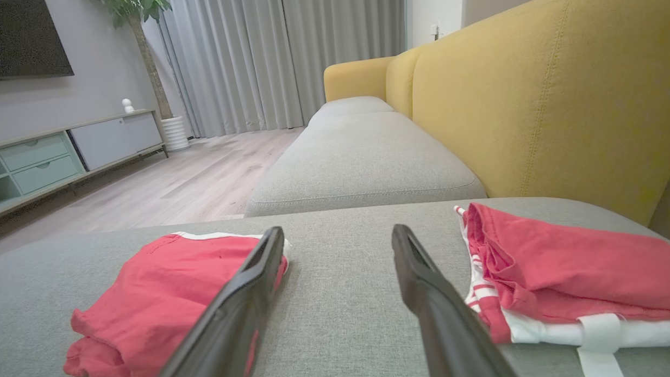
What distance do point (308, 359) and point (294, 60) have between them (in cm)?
370.3

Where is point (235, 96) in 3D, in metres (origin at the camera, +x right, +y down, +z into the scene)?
(-1.319, -1.211, 3.625)

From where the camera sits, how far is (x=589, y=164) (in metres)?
0.471

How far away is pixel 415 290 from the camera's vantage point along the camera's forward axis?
79 mm

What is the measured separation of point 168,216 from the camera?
1415mm

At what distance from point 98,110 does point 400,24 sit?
10.649 feet

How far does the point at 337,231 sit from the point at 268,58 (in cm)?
359.2

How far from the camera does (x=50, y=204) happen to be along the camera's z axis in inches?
73.90

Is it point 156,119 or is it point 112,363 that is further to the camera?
point 156,119

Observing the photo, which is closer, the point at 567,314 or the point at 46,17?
the point at 567,314

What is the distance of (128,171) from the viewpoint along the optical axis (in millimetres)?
2493

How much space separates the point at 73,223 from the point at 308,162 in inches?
65.34

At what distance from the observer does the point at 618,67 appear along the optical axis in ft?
1.368

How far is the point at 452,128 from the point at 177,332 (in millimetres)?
875

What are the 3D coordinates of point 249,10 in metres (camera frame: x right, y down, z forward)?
(-1.006, -2.081, 3.268)

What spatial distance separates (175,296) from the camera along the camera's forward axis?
193 millimetres

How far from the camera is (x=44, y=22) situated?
1.955 m

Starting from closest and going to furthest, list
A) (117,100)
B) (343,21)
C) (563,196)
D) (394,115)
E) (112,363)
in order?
(112,363) → (563,196) → (394,115) → (117,100) → (343,21)

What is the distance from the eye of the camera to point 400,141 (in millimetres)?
826

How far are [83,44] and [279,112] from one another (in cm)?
199.1

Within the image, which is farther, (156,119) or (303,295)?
(156,119)

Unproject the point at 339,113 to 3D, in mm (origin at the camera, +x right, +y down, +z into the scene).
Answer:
(28, -448, 1657)

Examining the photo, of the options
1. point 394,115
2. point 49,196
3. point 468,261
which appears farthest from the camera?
point 49,196
